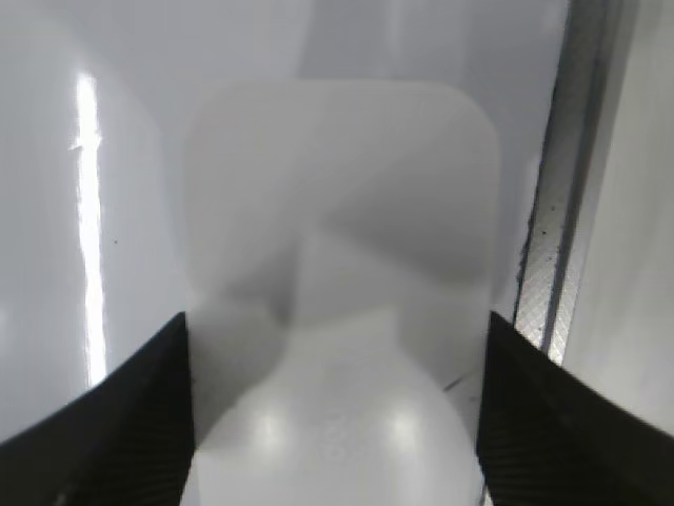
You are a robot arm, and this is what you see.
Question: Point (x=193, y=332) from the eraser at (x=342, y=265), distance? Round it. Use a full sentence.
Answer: The segment joining point (x=193, y=332) and the eraser at (x=342, y=265) has a length of 0.03 meters.

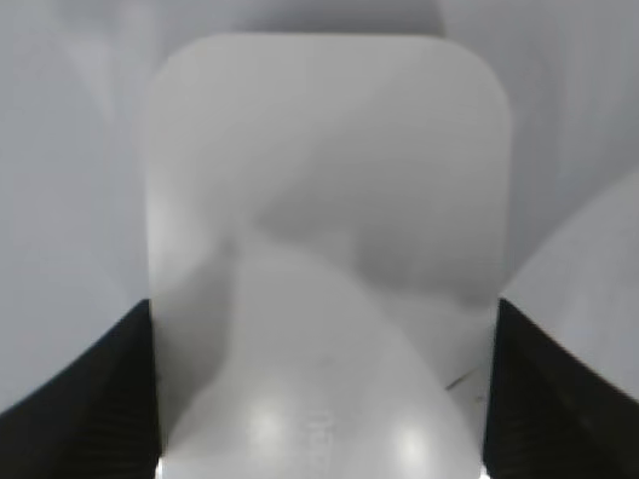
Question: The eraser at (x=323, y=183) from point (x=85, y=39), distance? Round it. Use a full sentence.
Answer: The segment joining the eraser at (x=323, y=183) and point (x=85, y=39) has a length of 0.05 meters.

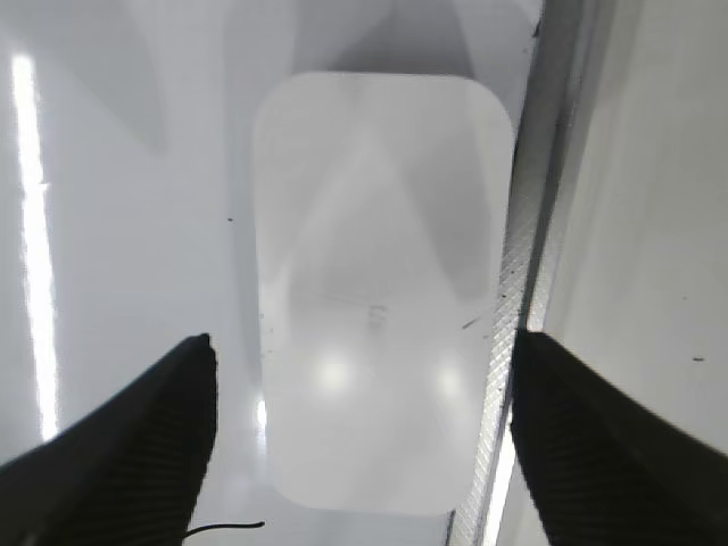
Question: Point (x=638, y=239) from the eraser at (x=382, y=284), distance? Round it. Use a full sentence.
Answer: The segment joining point (x=638, y=239) and the eraser at (x=382, y=284) has a length of 0.08 meters.

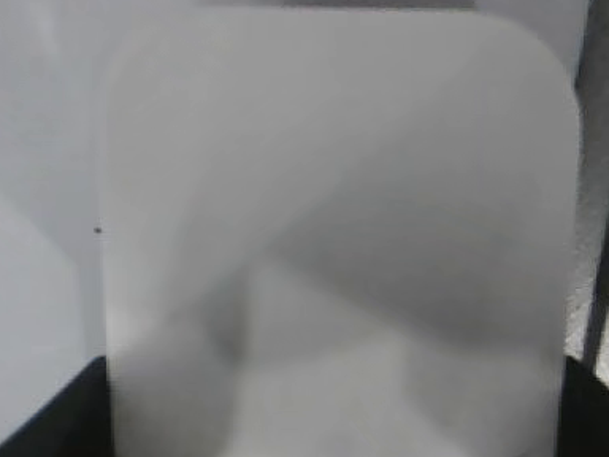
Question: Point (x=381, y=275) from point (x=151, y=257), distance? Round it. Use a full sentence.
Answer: The segment joining point (x=381, y=275) and point (x=151, y=257) has a length of 0.03 meters.

